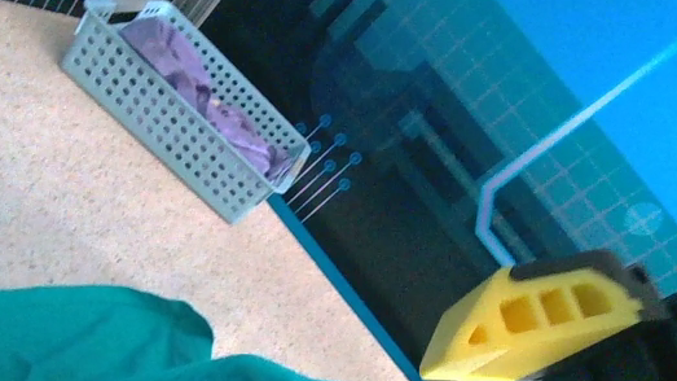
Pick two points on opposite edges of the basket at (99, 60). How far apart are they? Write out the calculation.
Physical size ~ 28.9 cm
Edge pixels: (84, 6), (284, 192)
Size in pixels = sqrt((284 - 84)**2 + (192 - 6)**2) = 273 px
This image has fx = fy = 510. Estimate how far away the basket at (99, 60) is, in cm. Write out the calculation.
Distance = focal length * physical size / size in pixels = 510 * 28.9 / 273 = 54.0 cm
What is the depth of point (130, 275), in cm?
46.2
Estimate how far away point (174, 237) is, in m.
0.541
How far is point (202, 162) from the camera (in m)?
0.595
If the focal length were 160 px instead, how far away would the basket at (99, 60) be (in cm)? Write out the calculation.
Distance = focal length * physical size / size in pixels = 160 * 28.9 / 273 = 16.9 cm
